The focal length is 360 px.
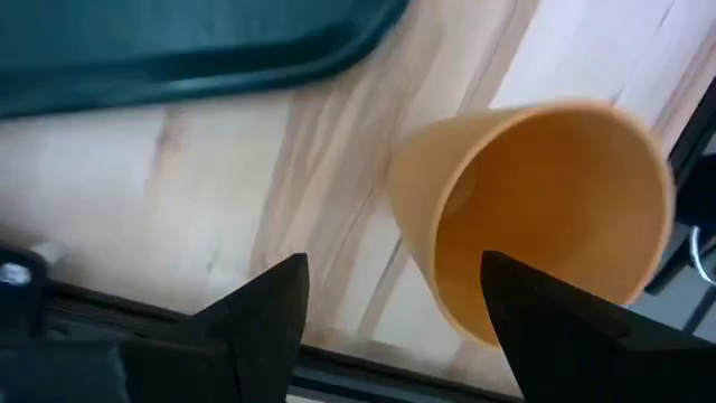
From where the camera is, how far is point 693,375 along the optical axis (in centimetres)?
4.5

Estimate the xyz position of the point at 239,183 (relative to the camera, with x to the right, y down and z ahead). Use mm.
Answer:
(-61, -11, 181)

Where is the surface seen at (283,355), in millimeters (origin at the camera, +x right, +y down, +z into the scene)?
(-18, 34, 82)

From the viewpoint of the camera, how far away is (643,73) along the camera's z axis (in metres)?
0.211

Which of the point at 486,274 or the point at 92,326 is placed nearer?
the point at 486,274

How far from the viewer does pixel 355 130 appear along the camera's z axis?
186 millimetres

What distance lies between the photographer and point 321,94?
17.8 cm

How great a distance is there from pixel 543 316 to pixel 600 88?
19.0cm

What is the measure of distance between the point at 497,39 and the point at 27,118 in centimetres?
22.5

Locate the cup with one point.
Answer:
(526, 213)

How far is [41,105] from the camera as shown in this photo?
15.2cm

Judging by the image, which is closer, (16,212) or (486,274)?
(486,274)

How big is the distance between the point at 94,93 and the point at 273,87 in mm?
76

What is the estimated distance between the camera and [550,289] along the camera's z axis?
0.078 m

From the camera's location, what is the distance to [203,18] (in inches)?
6.31

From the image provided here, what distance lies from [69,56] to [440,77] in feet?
0.557

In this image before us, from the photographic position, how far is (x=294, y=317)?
8.8 cm

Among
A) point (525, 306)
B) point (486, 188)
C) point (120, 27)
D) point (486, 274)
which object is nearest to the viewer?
point (525, 306)
